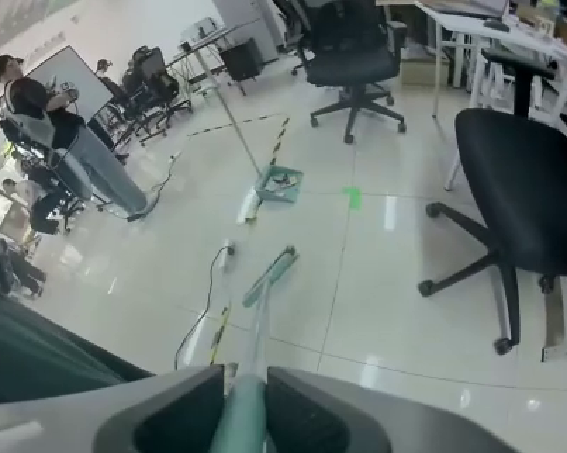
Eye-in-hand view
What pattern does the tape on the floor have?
The tape has black and yellow stripes.

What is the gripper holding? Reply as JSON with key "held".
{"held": "broom"}

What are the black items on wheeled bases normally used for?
They are chairs, normally used for sitting at a desk.

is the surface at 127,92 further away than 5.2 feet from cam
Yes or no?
Yes.

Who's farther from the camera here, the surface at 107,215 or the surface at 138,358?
surface at 107,215

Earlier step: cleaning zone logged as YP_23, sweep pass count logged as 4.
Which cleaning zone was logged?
Zone YP_23

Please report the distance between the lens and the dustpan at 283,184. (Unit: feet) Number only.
4.3

